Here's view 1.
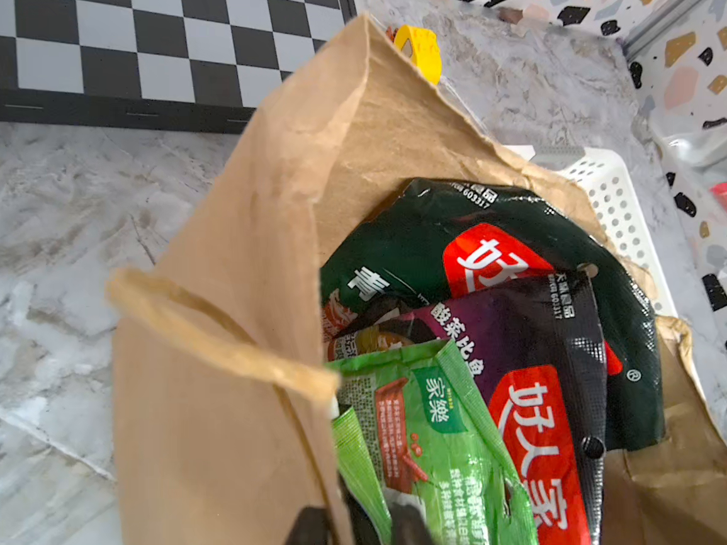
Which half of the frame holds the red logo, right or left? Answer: right
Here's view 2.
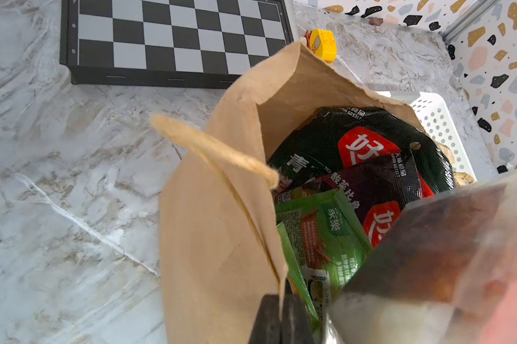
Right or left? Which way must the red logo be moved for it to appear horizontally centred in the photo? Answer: left
